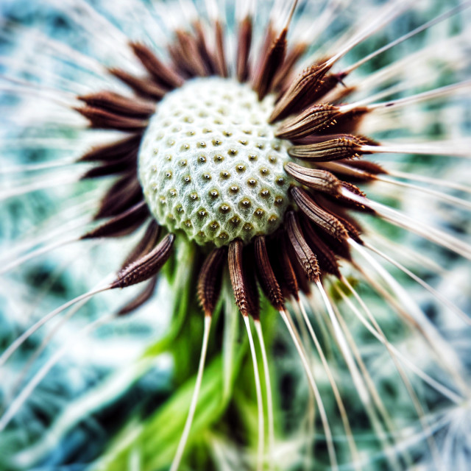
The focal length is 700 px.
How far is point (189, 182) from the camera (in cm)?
3.0
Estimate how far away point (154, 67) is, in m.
0.036
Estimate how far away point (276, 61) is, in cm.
3.3
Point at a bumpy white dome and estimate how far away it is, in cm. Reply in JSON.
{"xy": [214, 163], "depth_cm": 3.0}
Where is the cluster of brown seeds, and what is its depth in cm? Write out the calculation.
Location: (299, 198)
Edge pixels: (81, 107), (359, 227)
Size in the image = sqrt((359 - 81)**2 + (227 - 107)**2) = 303 px
True size ~ 1.4 cm
Depth = focal length * true size / size in the image = 700 * 1.4 / 303 = 3.2 cm
